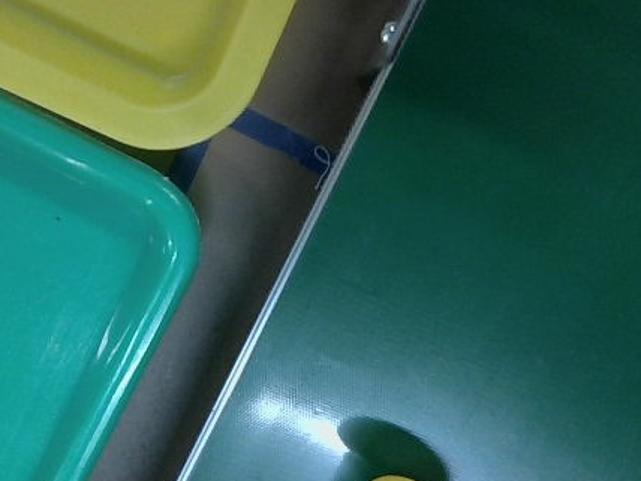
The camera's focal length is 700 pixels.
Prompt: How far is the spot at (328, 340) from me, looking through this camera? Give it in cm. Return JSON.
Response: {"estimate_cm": 22}

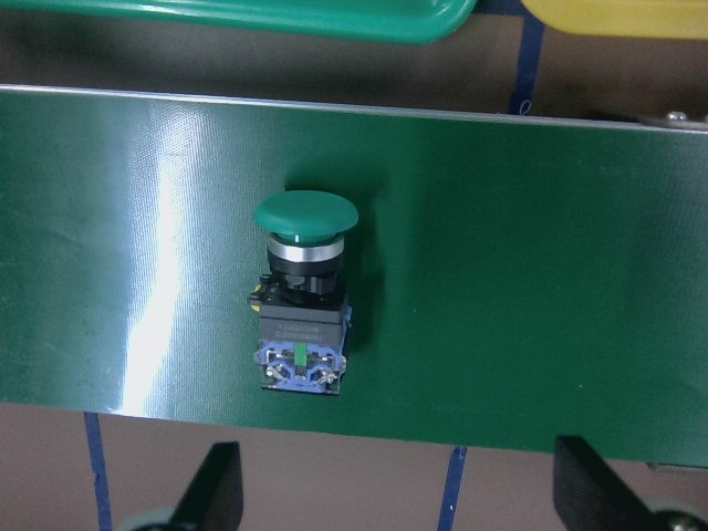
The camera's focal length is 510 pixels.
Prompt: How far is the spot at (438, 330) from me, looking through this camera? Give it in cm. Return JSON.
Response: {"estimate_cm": 22}

